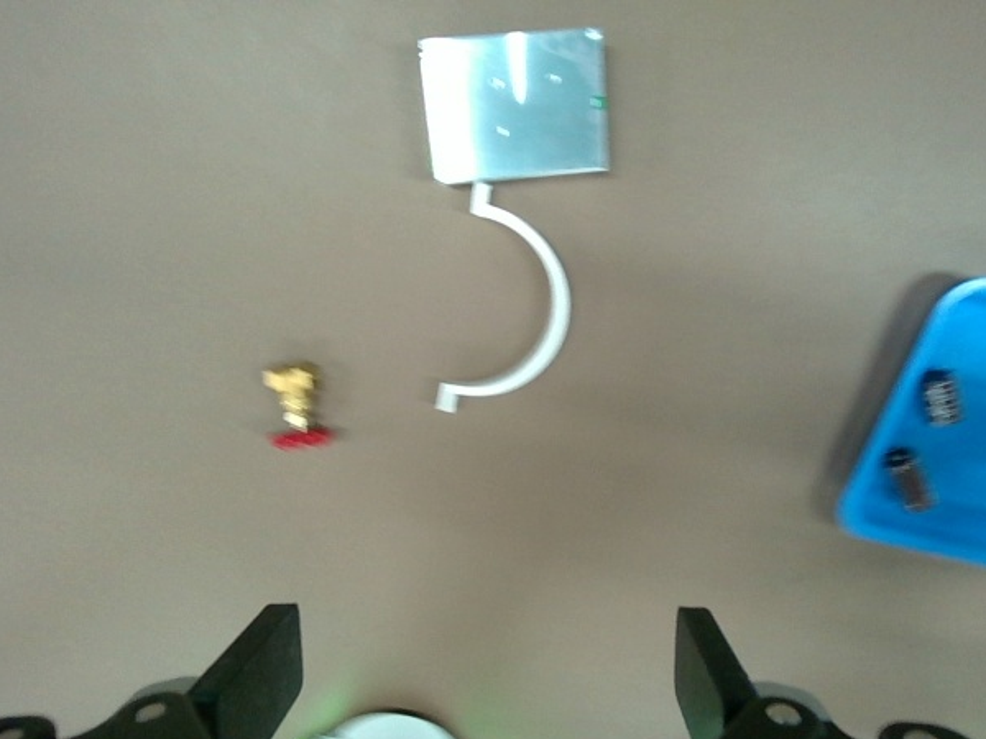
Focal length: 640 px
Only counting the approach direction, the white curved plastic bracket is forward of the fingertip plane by 397mm.
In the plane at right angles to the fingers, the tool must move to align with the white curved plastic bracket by 26mm to the right and 73mm up.
